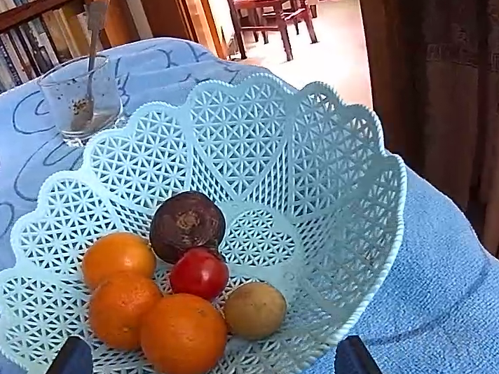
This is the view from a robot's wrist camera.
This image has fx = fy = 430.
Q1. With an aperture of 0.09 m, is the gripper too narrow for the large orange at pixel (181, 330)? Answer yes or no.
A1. No.

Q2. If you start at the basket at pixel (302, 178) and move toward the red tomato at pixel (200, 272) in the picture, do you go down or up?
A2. down

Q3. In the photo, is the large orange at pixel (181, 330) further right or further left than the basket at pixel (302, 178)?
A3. left

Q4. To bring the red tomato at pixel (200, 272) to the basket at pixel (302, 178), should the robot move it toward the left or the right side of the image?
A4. right

